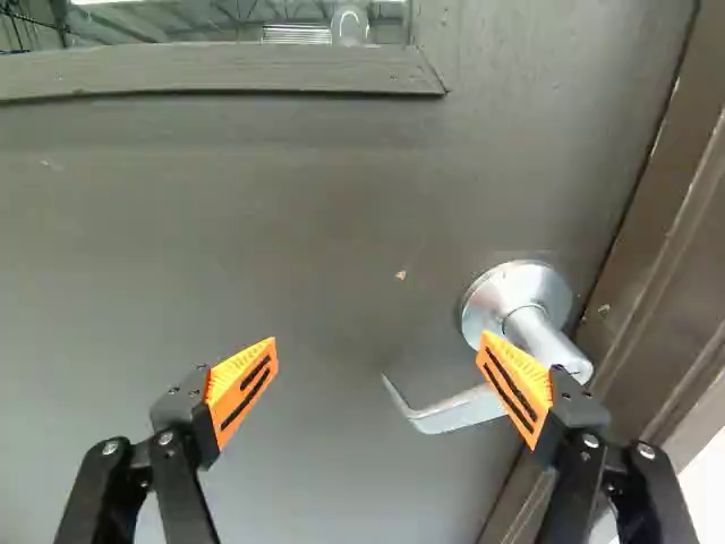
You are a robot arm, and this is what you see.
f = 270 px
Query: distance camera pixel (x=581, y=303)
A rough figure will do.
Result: Approximately 23 cm.
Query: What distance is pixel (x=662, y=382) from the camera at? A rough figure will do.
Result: Approximately 17 cm.
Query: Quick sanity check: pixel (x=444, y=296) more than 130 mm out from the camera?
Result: Yes.
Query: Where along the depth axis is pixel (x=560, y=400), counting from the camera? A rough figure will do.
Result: Approximately 12 cm.
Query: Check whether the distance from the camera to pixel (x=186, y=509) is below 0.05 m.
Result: No.
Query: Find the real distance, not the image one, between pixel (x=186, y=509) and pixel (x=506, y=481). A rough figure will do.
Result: Approximately 39 cm.
